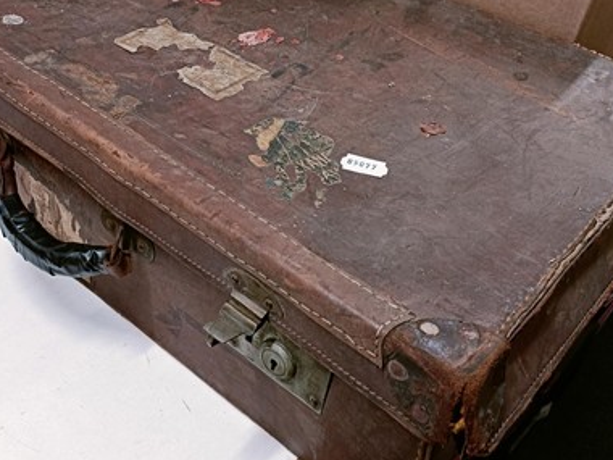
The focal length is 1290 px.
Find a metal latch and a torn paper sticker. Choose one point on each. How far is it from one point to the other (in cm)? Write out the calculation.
Metal latch: at (266, 341), depth ≈ 83.5 cm
Torn paper sticker: at (197, 76), depth ≈ 93.7 cm
Gap in the image plane ≈ 18.0 cm
Depth gap = 93.7 - 83.5 = 10.2 cm
Distance = sqrt(gap in the image plane^2 + depth gap^2) = sqrt(18.0^2 + 10.2^2) = 20.7 cm
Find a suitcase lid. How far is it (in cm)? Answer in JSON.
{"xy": [276, 100], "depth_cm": 92.1}
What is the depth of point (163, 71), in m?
0.940
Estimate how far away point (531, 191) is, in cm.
85.3
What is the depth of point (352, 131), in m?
0.897
